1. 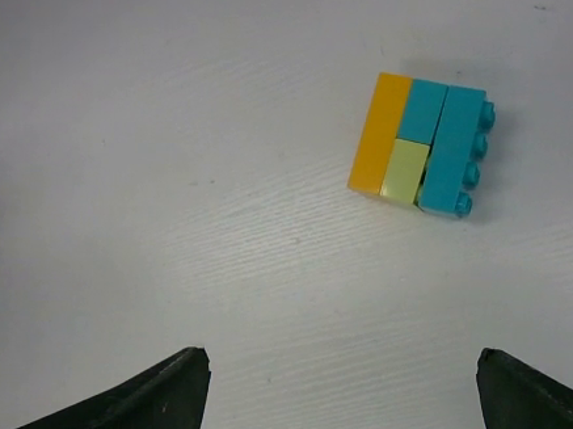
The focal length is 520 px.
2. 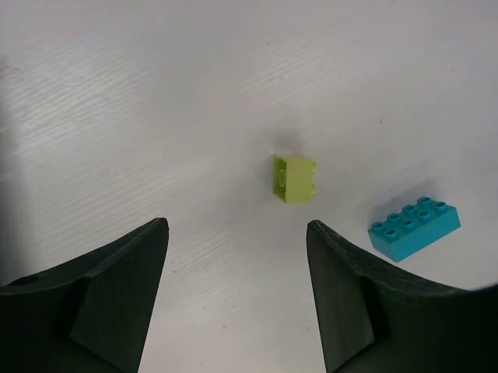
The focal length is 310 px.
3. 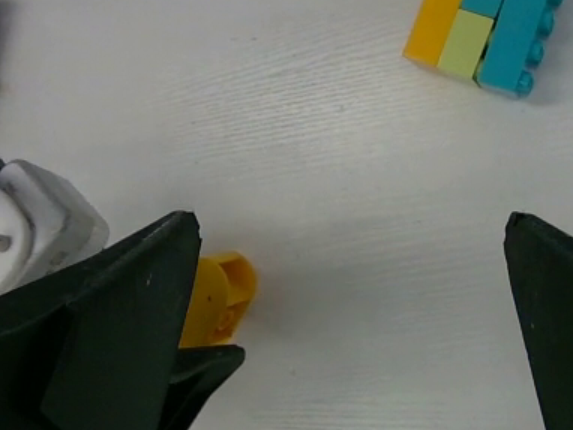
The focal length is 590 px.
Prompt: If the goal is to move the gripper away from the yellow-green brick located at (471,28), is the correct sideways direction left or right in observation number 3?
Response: left

